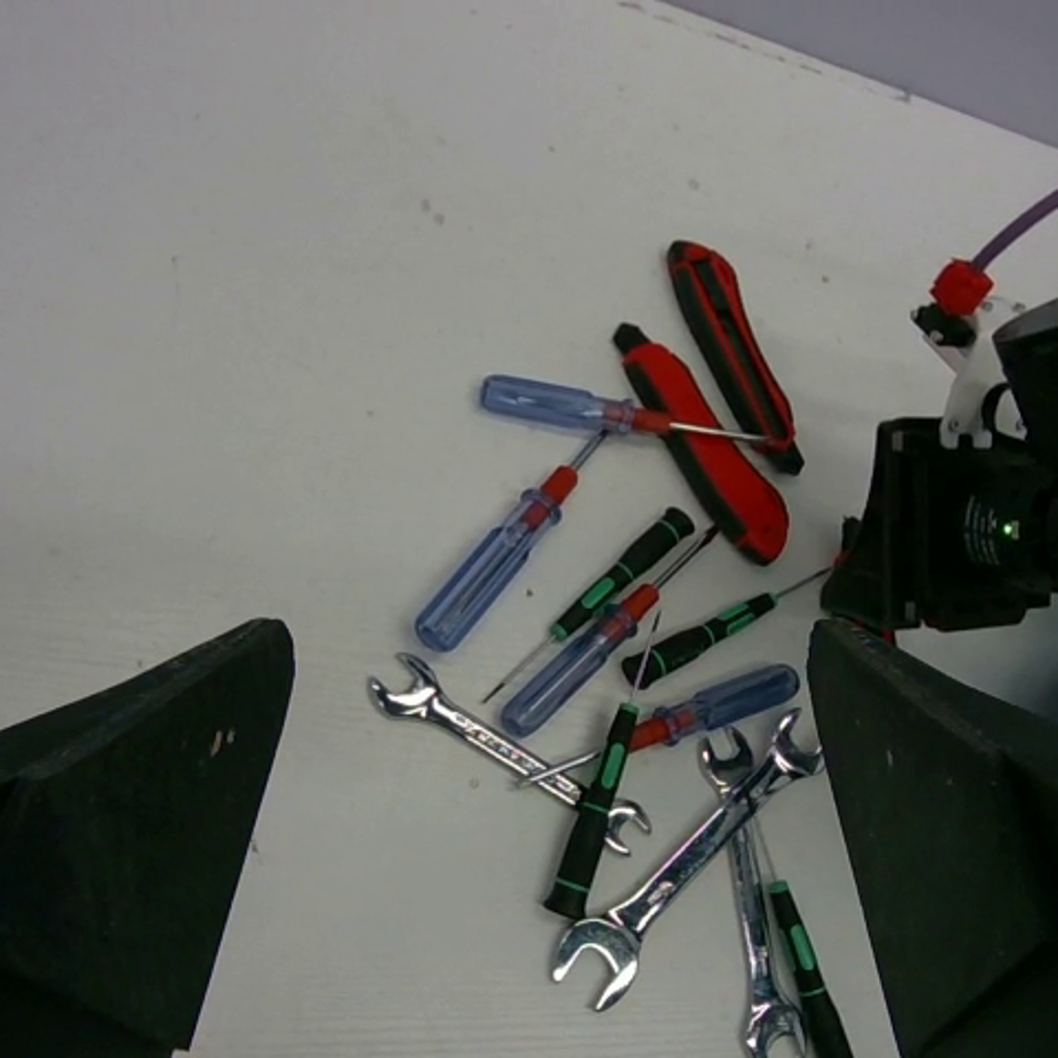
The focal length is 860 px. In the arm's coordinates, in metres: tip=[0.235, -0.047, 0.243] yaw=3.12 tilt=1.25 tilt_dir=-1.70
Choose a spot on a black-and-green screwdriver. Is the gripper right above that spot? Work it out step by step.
Black-and-green screwdriver: at (675, 651)
Going straight down, the gripper lands at: (382, 766)
Offset right in the image ≈ 0.139 m
Offset up in the image ≈ 0.059 m
Image right, in the arm's axes = (cos(yaw), sin(yaw)) = (cos(3.12), sin(3.12)) = (-1.000, 0.022)
Image up, in the arm's axes = (-sin(yaw), cos(yaw)) = (-0.022, -1.000)
Move = offset right × image right + offset up × image up = 0.139 × (-1.000, 0.022) + 0.059 × (-0.022, -1.000) = (-0.140, -0.056) m
Goal = tip + move = (0.235, -0.047) + (-0.140, -0.056) = (0.095, -0.103) m
Length of the move = √((-0.140)² + (-0.056)²) = 0.151 m
Lined up (within 0.02 m)? 0.151 ≥ 0.02, so no
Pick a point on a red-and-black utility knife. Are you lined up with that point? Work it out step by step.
Red-and-black utility knife: at (704, 281)
Going straight down, the gripper lands at: (382, 766)
Offset right in the image ≈ 0.165 m
Offset up in the image ≈ 0.285 m
Image right, in the arm's axes = (cos(yaw), sin(yaw)) = (cos(3.12), sin(3.12)) = (-1.000, 0.022)
Image up, in the arm's axes = (-sin(yaw), cos(yaw)) = (-0.022, -1.000)
Move = offset right × image right + offset up × image up = 0.165 × (-1.000, 0.022) + 0.285 × (-0.022, -1.000) = (-0.171, -0.281) m
Goal = tip + move = (0.235, -0.047) + (-0.171, -0.281) = (0.064, -0.328) m
Length of the move = √((-0.171)² + (-0.281)²) = 0.329 m
Lined up (within 0.02 m)? 0.329 ≥ 0.02, so no
